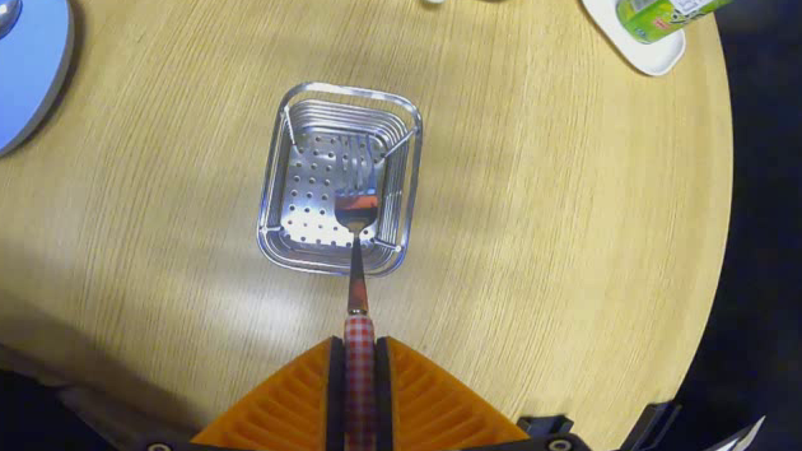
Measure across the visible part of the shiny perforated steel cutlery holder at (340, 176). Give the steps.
True span ≈ 10.5 cm
Edges: (266, 169), (416, 191)
Apparent span = √((416 − 266)² + (191 − 169)²) = 152 px
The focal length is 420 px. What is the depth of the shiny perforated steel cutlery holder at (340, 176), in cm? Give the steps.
Distance from the camera = focal length × true span / apparent span = 420 × 10.5 / 152 = 29.0 cm
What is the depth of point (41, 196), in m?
0.268
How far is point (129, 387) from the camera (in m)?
0.251
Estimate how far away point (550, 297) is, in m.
0.297
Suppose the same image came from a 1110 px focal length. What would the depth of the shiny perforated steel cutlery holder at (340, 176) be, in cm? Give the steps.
Distance from the camera = focal length × true span / apparent span = 1110 × 10.5 / 152 = 76.7 cm
